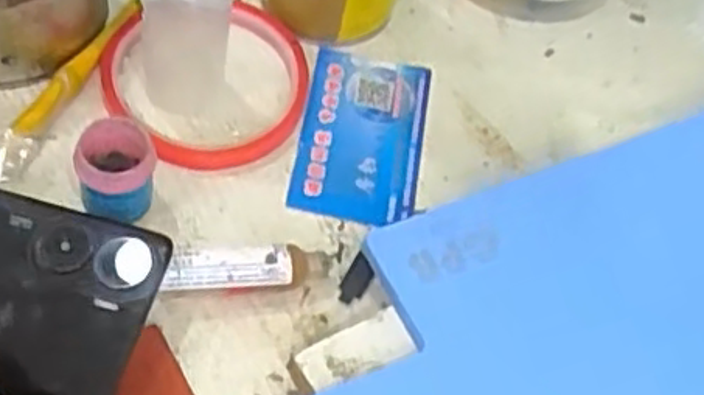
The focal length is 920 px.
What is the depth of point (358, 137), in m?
0.398
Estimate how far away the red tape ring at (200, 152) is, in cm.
40.0
